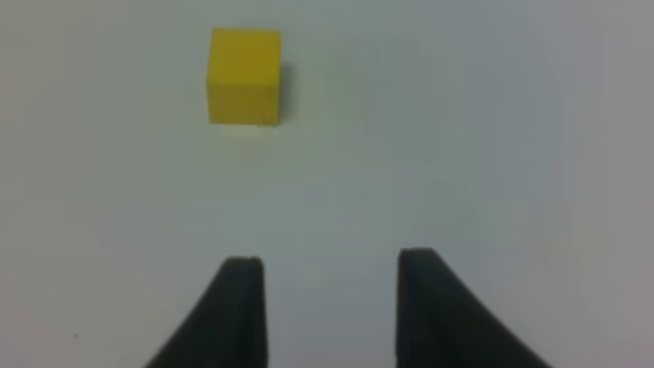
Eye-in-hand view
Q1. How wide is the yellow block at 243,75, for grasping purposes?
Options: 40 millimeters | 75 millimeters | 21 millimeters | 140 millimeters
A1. 40 millimeters

